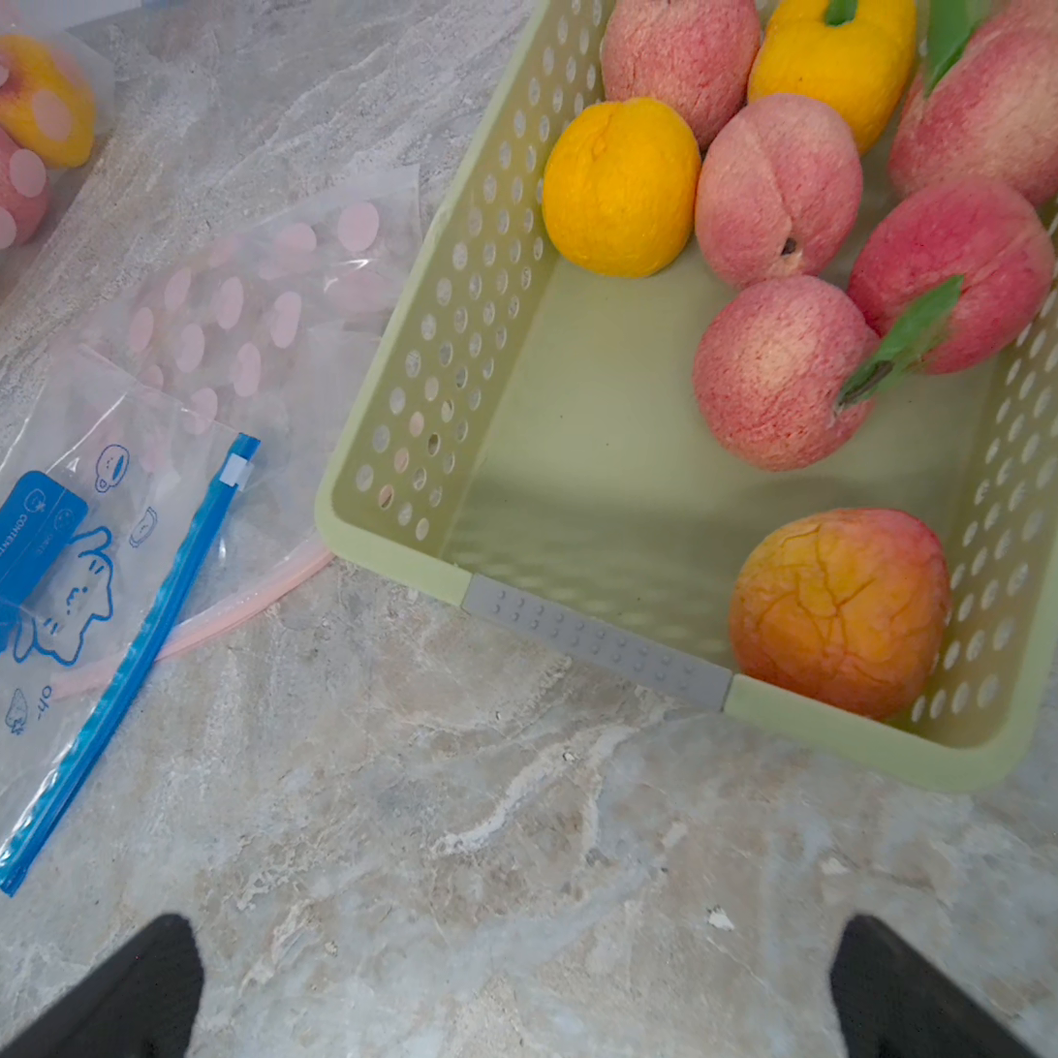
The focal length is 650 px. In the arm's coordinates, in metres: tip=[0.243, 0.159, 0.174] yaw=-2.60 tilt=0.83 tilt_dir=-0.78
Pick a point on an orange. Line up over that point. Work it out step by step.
Orange: at (619, 187)
Where the gripper would land: (642, 874)
Gap right in the picture ≈ 0.012 m, ignoring height (the point only appears left of the landing spot because of the viewpoint)
Gap up in the picture ≈ 0.243 m
Picture right, in the arm's axes = (cos(yaw), sin(yaw)) = (cos(-2.60), sin(-2.60)) = (-0.857, -0.516)
Picture up, in the arm's axes = (-sin(yaw), cos(yaw)) = (0.516, -0.857)
Move = gap right · picture right + gap up · picture up = 0.012 · (-0.857, -0.516) + 0.243 · (0.516, -0.857) = (0.115, -0.214) m
Goal = tip + move = (0.243, 0.159) + (0.115, -0.214) = (0.358, -0.055) m
Distance to move = √(0.115² + (-0.214)²) = 0.243 m
Lined up to begin with (within 0.02 m)? 0.243 ≥ 0.02, so no
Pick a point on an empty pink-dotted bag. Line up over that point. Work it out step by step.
Empty pink-dotted bag: at (256, 301)
Where the gripper would land: (642, 874)
Gap right in the picture ≈ -0.185 m
Gap up in the picture ≈ 0.262 m
Picture right, in the arm's axes = (cos(yaw), sin(yaw)) = (cos(-2.60), sin(-2.60)) = (-0.857, -0.516)
Picture up, in the arm's axes = (-sin(yaw), cos(yaw)) = (0.516, -0.857)
Move = gap right · picture right + gap up · picture up = -0.185 · (-0.857, -0.516) + 0.262 · (0.516, -0.857) = (0.294, -0.129) m
Goal = tip + move = (0.243, 0.159) + (0.294, -0.129) = (0.537, 0.030) m
Distance to move = √(0.294² + (-0.129)²) = 0.321 m
Lined up to begin with (within 0.02 m)? 0.321 ≥ 0.02, so no
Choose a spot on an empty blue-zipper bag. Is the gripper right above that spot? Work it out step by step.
Empty blue-zipper bag: at (36, 594)
Where the gripper would land: (642, 874)
Gap right in the picture ≈ -0.321 m
Gap up in the picture ≈ 0.128 m
Picture right, in the arm's axes = (cos(yaw), sin(yaw)) = (cos(-2.60), sin(-2.60)) = (-0.857, -0.516)
Picture up, in the arm's axes = (-sin(yaw), cos(yaw)) = (0.516, -0.857)
Move = gap right · picture right + gap up · picture up = -0.321 · (-0.857, -0.516) + 0.128 · (0.516, -0.857) = (0.341, 0.056) m
Goal = tip + move = (0.243, 0.159) + (0.341, 0.056) = (0.584, 0.215) m
Distance to move = √(0.341² + 0.056²) = 0.346 m
Lined up (within 0.02 m)? 0.346 ≥ 0.02, so no
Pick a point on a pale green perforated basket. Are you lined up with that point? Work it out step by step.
Pale green perforated basket: at (399, 422)
Where the gripper would land: (642, 874)
Gap right in the picture ≈ -0.076 m
Gap up in the picture ≈ 0.152 m
Picture right, in the arm's axes = (cos(yaw), sin(yaw)) = (cos(-2.60), sin(-2.60)) = (-0.857, -0.516)
Picture up, in the arm's axes = (-sin(yaw), cos(yaw)) = (0.516, -0.857)
Move = gap right · picture right + gap up · picture up = -0.076 · (-0.857, -0.516) + 0.152 · (0.516, -0.857) = (0.144, -0.091) m
Goal = tip + move = (0.243, 0.159) + (0.144, -0.091) = (0.387, 0.068) m
Distance to move = √(0.144² + (-0.091)²) = 0.170 m
Lined up (within 0.02 m)? 0.170 ≥ 0.02, so no
